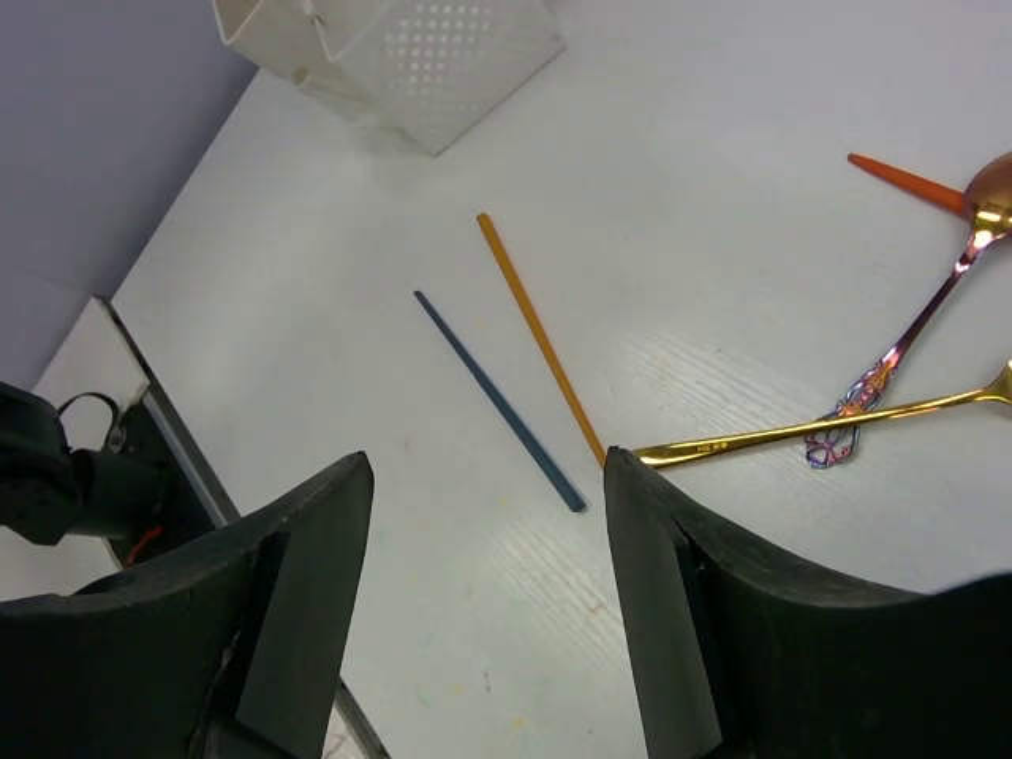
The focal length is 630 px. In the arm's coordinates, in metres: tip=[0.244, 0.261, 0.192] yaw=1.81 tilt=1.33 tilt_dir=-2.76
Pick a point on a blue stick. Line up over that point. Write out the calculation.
Blue stick: pixel (539, 454)
Where the gripper would land: (686, 554)
Error right in the picture: about -0.069 m
Error up in the picture: about 0.057 m
Picture right, in the arm's axes = (cos(yaw), sin(yaw)) = (cos(1.81), sin(1.81)) = (-0.237, 0.972)
Picture up, in the arm's axes = (-sin(yaw), cos(yaw)) = (-0.972, -0.237)
Move = error right * picture right + error up * picture up = -0.069 * (-0.237, 0.972) + 0.057 * (-0.972, -0.237) = (-0.039, -0.081) m
Target = tip + move = (0.244, 0.261) + (-0.039, -0.081) = (0.205, 0.180) m
Distance to move = sqrt((-0.039)^2 + (-0.081)^2) = 0.090 m
Already lined up (within 0.02 m)? 0.090 >= 0.02, so no
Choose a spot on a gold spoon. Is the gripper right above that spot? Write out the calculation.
Gold spoon: pixel (672, 457)
Where the gripper would land: (686, 554)
Error right in the picture: about 0.000 m
Error up in the picture: about 0.044 m
Picture right, in the arm's axes = (cos(yaw), sin(yaw)) = (cos(1.81), sin(1.81)) = (-0.237, 0.972)
Picture up, in the arm's axes = (-sin(yaw), cos(yaw)) = (-0.972, -0.237)
Move = error right * picture right + error up * picture up = 0.000 * (-0.237, 0.972) + 0.044 * (-0.972, -0.237) = (-0.043, -0.010) m
Target = tip + move = (0.244, 0.261) + (-0.043, -0.010) = (0.201, 0.251) m
Distance to move = sqrt((-0.043)^2 + (-0.010)^2) = 0.044 m
Lined up (within 0.02 m)? 0.044 >= 0.02, so no
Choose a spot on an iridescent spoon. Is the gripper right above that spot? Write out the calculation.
Iridescent spoon: pixel (989, 193)
Where the gripper would land: (686, 554)
Error right in the picture: about 0.143 m
Error up in the picture: about 0.124 m
Picture right, in the arm's axes = (cos(yaw), sin(yaw)) = (cos(1.81), sin(1.81)) = (-0.237, 0.972)
Picture up, in the arm's axes = (-sin(yaw), cos(yaw)) = (-0.972, -0.237)
Move = error right * picture right + error up * picture up = 0.143 * (-0.237, 0.972) + 0.124 * (-0.972, -0.237) = (-0.154, 0.110) m
Target = tip + move = (0.244, 0.261) + (-0.154, 0.110) = (0.090, 0.371) m
Distance to move = sqrt((-0.154)^2 + 0.110^2) = 0.189 m
Lined up (within 0.02 m)? 0.189 >= 0.02, so no
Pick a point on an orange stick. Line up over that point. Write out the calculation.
Orange stick: pixel (922, 188)
Where the gripper would land: (686, 554)
Error right in the picture: about 0.125 m
Error up in the picture: about 0.142 m
Picture right, in the arm's axes = (cos(yaw), sin(yaw)) = (cos(1.81), sin(1.81)) = (-0.237, 0.972)
Picture up, in the arm's axes = (-sin(yaw), cos(yaw)) = (-0.972, -0.237)
Move = error right * picture right + error up * picture up = 0.125 * (-0.237, 0.972) + 0.142 * (-0.972, -0.237) = (-0.168, 0.088) m
Target = tip + move = (0.244, 0.261) + (-0.168, 0.088) = (0.076, 0.349) m
Distance to move = sqrt((-0.168)^2 + 0.088^2) = 0.190 m
Already lined up (within 0.02 m)? 0.190 >= 0.02, so no
